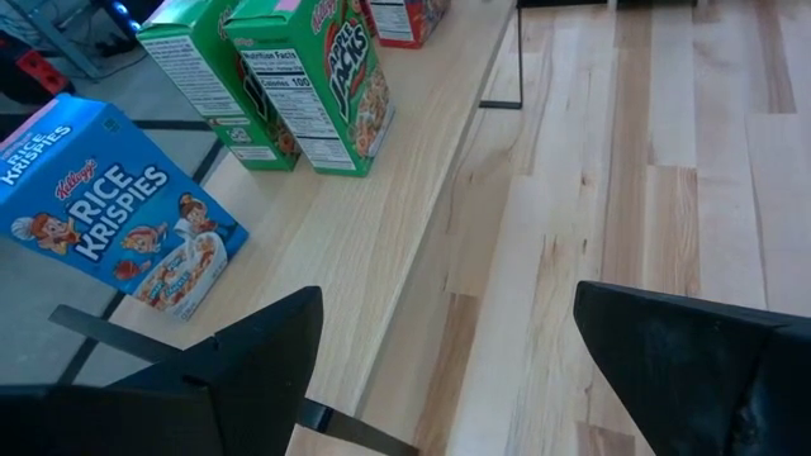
Q1. aligned with the red cereal box seen at (398, 24) within 5 cm?
Options: No | Yes
A1. No

Q2. Project the fingertip-to-green box seen at (190, 48) vector onto the approach axis: how long is it?
Options: 28.2 cm | 15.7 cm
A2. 15.7 cm

Q3. What vertical correction in the tool frame aligns the tool tip with the green box seen at (190, 48)?
Options: down: 7.5 cm | up: 7.5 cm
A3. up: 7.5 cm

Q4. What is the remaining forward travel for the fingers to reach the red cereal box seen at (398, 24)?
Options: 29.0 cm | 49.8 cm
A4. 29.0 cm

